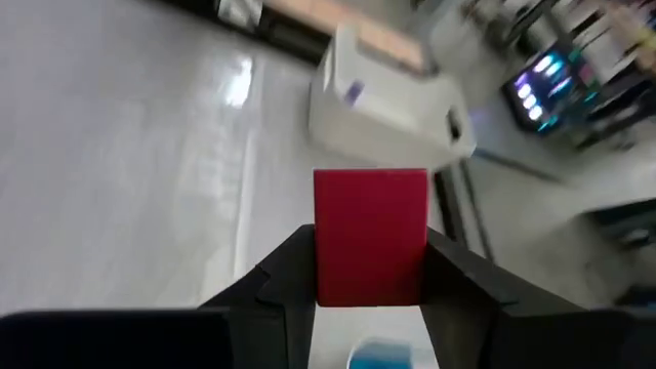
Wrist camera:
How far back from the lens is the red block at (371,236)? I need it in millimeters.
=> 91 millimeters
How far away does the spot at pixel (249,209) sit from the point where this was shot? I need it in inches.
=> 12.5 inches
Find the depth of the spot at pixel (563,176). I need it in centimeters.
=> 233.1 centimeters
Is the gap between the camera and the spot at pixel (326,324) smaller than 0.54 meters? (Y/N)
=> Y
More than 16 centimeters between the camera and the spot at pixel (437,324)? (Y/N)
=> N
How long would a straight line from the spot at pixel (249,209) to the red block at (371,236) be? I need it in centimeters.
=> 24.2 centimeters
